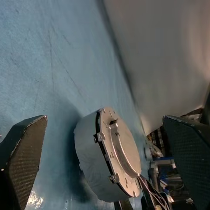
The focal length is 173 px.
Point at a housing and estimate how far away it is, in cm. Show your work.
Pixel: (89, 162)
Edge pixels: (96, 110), (119, 200)
Size in pixels = sqrt((119 - 96)**2 + (200 - 110)**2) = 93 px
Actual size ~ 8.4 cm
Distance = focal length * actual size / size in pixels = 173 * 8.4 / 93 = 15.6 cm
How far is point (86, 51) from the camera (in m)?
0.293
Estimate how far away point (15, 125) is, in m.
0.081
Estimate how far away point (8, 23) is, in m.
0.122
